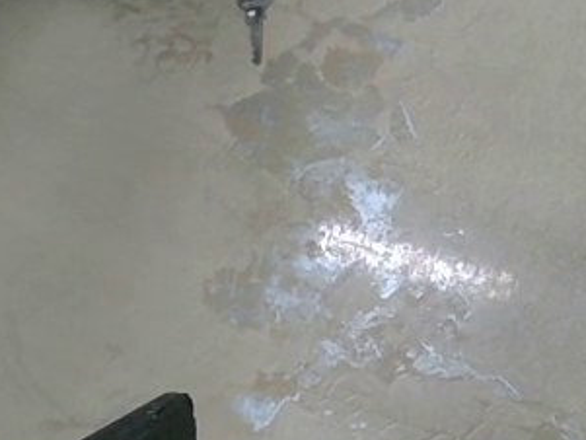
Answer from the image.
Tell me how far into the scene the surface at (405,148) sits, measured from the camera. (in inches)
roughly 12.8 in
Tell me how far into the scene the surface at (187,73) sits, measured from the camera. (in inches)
roughly 15.6 in
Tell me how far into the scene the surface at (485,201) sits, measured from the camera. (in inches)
roughly 11.9 in
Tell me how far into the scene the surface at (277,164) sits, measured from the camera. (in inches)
roughly 14.0 in
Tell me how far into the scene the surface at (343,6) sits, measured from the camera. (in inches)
roughly 14.2 in
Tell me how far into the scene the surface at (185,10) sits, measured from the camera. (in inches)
roughly 16.1 in
